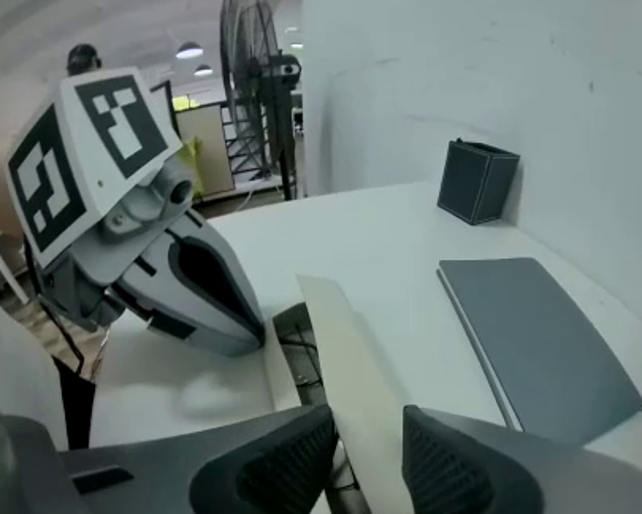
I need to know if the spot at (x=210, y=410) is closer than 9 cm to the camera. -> Nope
